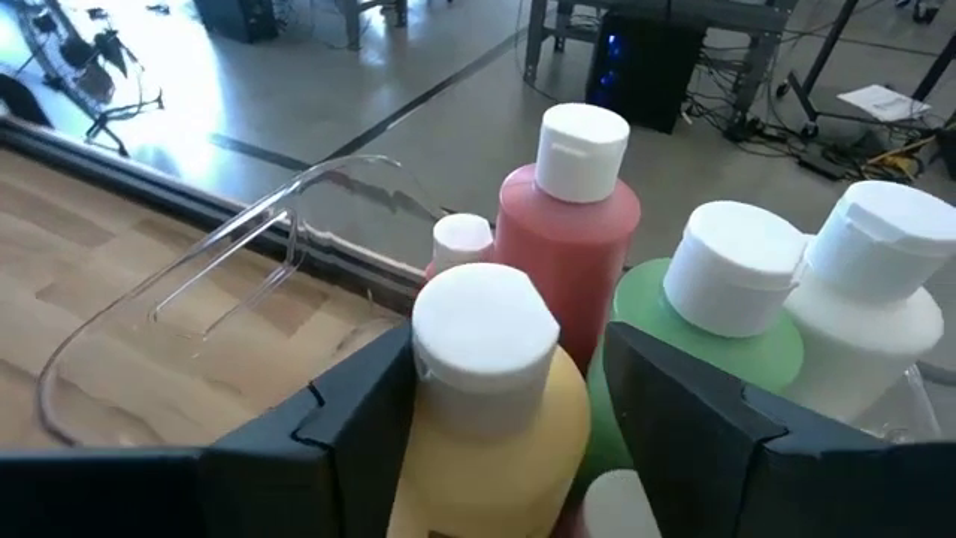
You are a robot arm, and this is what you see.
Quick check: fingertips to the white cap at pixel (x=583, y=141), along the approach axis, how far? Round it. Use a full sentence.
Only counting the approach direction, the white cap at pixel (x=583, y=141) is forward of the fingertip plane by 5 cm.
In the picture from the camera on the wrist, what's the up/down difference between the white cap at pixel (x=583, y=141) and the gripper's direction line? Round it. Use a full sentence.
The TCP, moving up or down in the tool frame to center on the white cap at pixel (x=583, y=141), needs to go 4 cm up.
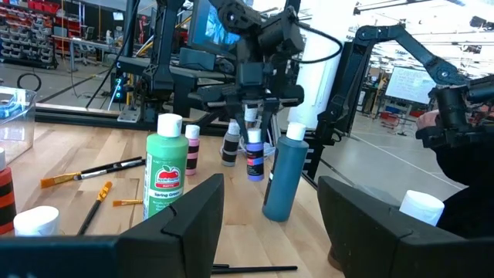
Quick check: fingertips to the green bottle at pixel (x=167, y=147), along the approach axis, how far? Round it. Use a full sentence.
Only counting the approach direction, the green bottle at pixel (x=167, y=147) is forward of the fingertip plane by 18 cm.
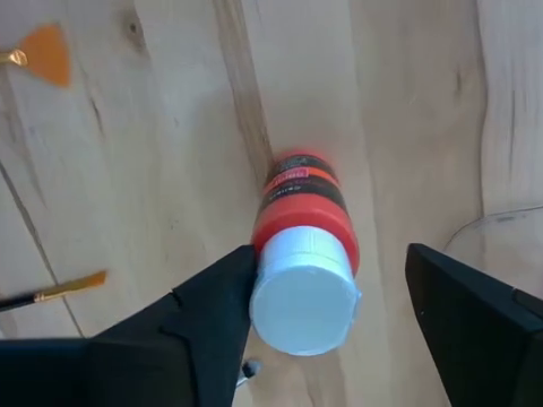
Quick check: fingertips to the brush at pixel (x=39, y=55), along the approach axis, how far? Round it. Use a full sentence.
Only counting the approach direction, the brush at pixel (x=39, y=55) is forward of the fingertip plane by 7 cm.
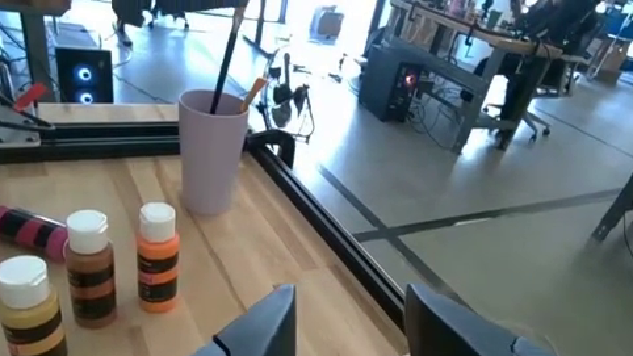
Quick check: fingertips to the purple cup, along the approach axis, how far? Round it. Use a full sentence.
Only counting the approach direction, the purple cup is forward of the fingertip plane by 37 cm.
